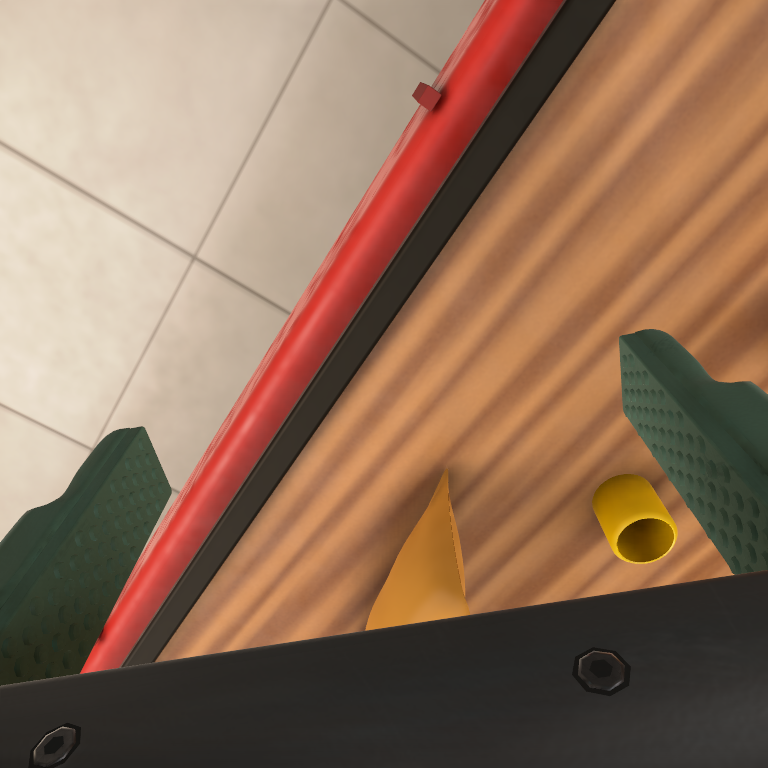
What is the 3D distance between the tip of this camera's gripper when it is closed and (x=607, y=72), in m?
0.45

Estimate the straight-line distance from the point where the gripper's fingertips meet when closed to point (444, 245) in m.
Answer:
0.40

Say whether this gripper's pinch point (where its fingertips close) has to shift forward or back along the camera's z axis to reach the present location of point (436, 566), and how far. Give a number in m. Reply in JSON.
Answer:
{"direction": "forward", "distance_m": 0.384}

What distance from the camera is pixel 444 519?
1.907 feet

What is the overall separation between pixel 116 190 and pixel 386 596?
113.9 centimetres

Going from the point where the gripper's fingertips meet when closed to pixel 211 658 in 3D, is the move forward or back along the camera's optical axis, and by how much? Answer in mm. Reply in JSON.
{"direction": "back", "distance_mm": 87}

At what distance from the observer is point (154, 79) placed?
1.28 m

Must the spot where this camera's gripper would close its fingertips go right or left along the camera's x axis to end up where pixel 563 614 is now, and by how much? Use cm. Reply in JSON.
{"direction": "right", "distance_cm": 1.8}

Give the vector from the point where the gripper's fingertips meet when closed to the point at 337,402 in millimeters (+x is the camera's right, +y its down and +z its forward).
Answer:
(-43, 9, 457)

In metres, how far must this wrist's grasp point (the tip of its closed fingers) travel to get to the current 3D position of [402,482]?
0.51

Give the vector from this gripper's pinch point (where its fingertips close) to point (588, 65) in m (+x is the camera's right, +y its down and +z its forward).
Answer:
(0.154, -0.247, 0.330)

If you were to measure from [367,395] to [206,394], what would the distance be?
1065mm

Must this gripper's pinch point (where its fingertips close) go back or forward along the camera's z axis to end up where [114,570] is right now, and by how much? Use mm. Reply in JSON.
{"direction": "back", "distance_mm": 24}

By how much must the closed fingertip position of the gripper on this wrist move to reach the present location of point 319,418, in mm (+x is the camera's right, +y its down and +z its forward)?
(-59, 24, 447)

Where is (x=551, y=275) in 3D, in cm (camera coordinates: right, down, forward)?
(14.4, -9.3, 55.4)

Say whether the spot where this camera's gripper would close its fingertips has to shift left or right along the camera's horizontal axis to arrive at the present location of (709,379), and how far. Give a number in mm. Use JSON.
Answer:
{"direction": "right", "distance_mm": 60}

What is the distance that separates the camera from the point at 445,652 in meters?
0.06

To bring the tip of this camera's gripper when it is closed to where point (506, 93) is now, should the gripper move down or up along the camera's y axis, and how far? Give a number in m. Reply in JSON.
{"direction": "up", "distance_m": 0.224}

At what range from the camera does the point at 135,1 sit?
121.7 cm

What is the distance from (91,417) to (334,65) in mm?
1014
